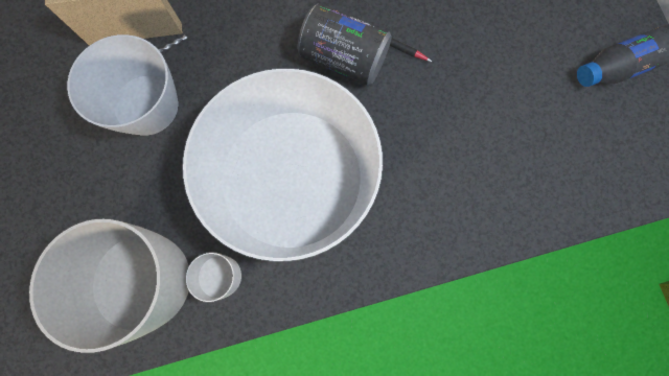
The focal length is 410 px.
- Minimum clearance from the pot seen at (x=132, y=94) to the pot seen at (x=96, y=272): 11.5cm
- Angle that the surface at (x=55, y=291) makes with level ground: 89 deg
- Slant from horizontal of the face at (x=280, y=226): 0 deg
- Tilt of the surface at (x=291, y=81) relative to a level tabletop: 84 deg
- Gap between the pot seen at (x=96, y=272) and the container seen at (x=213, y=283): 0.6cm
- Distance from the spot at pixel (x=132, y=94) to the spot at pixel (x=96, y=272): 24.6cm
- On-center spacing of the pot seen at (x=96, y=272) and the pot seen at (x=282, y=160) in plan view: 23.4cm
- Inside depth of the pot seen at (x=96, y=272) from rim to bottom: 9.8cm
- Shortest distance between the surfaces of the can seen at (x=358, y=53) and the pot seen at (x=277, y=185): 4.9cm
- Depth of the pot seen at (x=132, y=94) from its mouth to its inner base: 7.3cm
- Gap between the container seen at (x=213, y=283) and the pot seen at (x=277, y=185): 2.2cm
